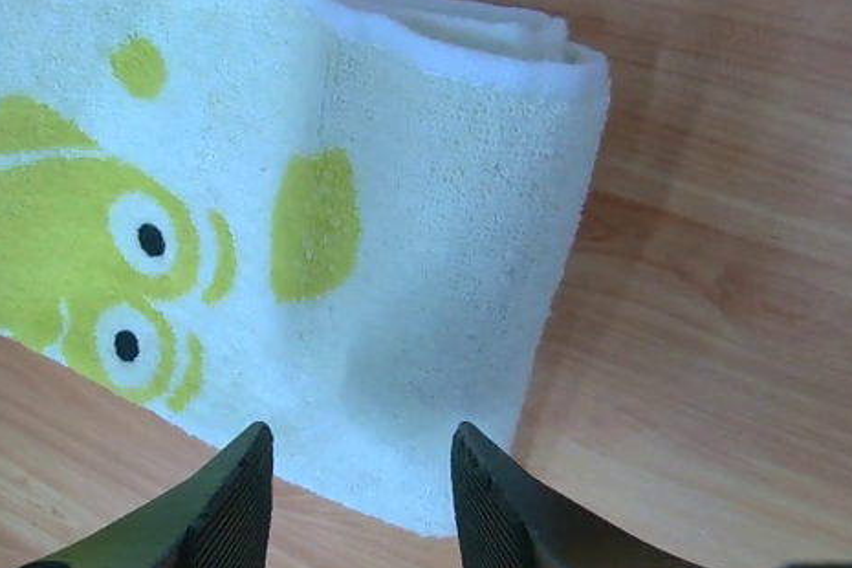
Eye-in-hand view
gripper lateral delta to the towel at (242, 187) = 3 centimeters to the left.
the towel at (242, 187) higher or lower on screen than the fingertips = Higher.
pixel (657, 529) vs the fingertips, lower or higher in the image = Lower.
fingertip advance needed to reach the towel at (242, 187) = 5 centimeters.
